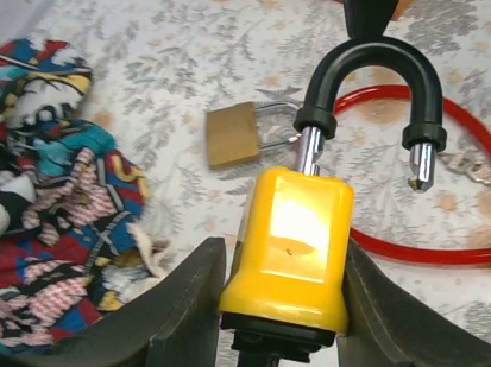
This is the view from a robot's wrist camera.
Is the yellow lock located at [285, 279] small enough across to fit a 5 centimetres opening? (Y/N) Y.
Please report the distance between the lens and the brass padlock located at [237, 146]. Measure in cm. It's 48.8 centimetres away.
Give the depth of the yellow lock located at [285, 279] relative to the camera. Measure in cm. It's 10.5 centimetres away.
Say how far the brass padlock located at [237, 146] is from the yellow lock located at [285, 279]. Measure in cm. Roughly 39.0 centimetres.
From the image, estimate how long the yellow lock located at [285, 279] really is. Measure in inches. 1.3 inches.
